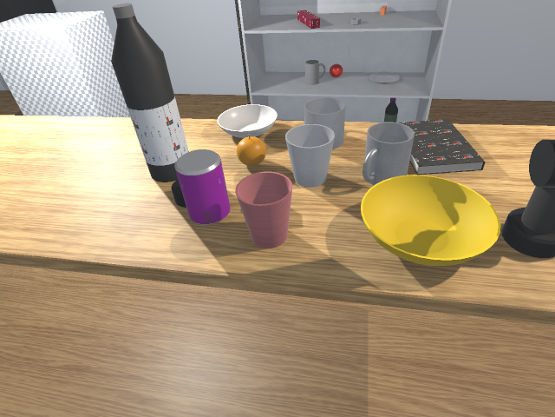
Seen from the camera, the surface at x=436, y=254 lies at a depth of 54 centimeters.
Of the surface at x=546, y=189 and the mug located at x=387, y=153, the more remote from the camera is the mug located at x=387, y=153.
From where the picture was taken, the surface at x=549, y=391 is about 125 centimeters away.
The segment joining the can located at x=203, y=186 and the mug located at x=387, y=153 has a length of 32 centimeters.
The estimated depth of the surface at x=486, y=271 from the camera is 51 centimeters.
The surface at x=46, y=161 is farther from the camera than the can located at x=203, y=186 by 27 centimeters.
Relative to the camera, the bowl located at x=429, y=220 sits at a depth of 59 centimeters.
The bottle located at x=147, y=95 lies at roughly 63 centimeters from the camera.
